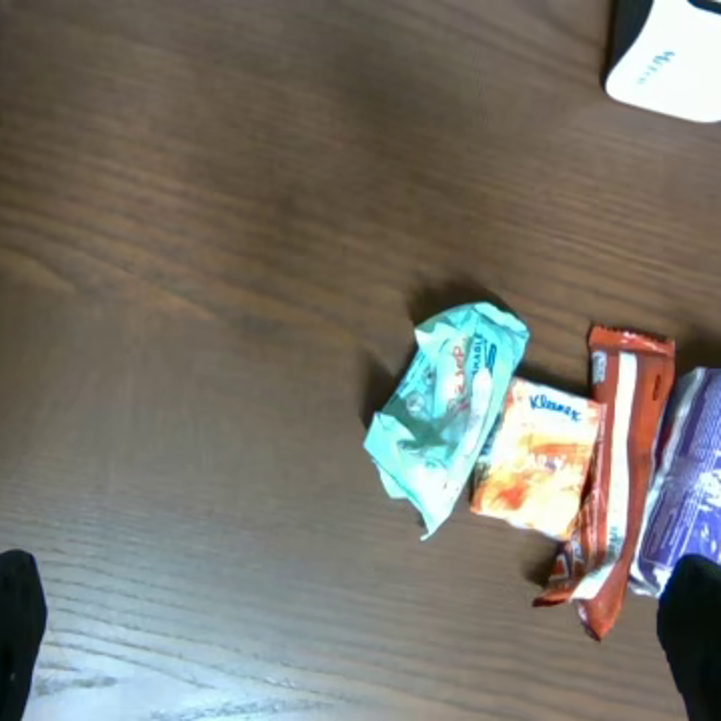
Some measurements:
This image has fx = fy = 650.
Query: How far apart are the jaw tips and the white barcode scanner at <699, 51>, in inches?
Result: Looks like 14.6in.
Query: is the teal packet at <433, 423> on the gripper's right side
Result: Yes
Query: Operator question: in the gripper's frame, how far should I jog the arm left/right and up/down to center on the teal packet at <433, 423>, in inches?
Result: Move 1.6in right and 3.7in down.
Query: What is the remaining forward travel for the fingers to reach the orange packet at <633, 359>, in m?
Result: About 0.250m, forward only.
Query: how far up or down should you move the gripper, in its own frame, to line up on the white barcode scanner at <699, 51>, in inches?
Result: You'd move 2.8in up.
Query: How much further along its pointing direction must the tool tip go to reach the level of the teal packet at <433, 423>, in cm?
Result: About 20.0cm along the axis.
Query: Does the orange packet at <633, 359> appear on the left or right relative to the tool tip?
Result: I'm going with right.
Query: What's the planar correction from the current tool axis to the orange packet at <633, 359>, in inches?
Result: Go 6.2in right and 3.3in down.
